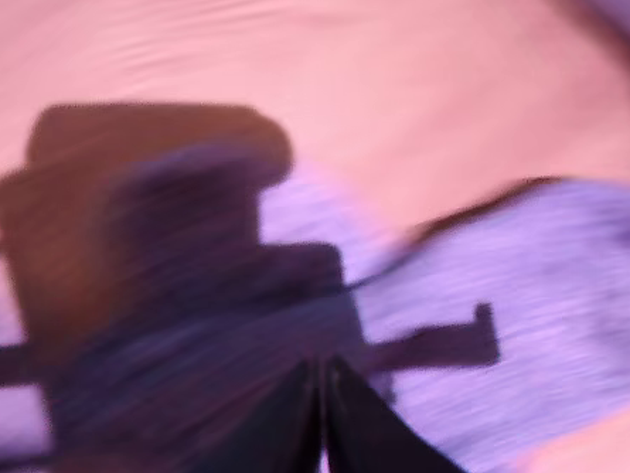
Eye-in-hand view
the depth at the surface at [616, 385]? 23.0 cm.
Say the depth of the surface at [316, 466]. 11.6 cm.
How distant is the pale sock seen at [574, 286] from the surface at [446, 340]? 5.0 cm.
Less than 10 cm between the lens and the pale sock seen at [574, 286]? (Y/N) N.
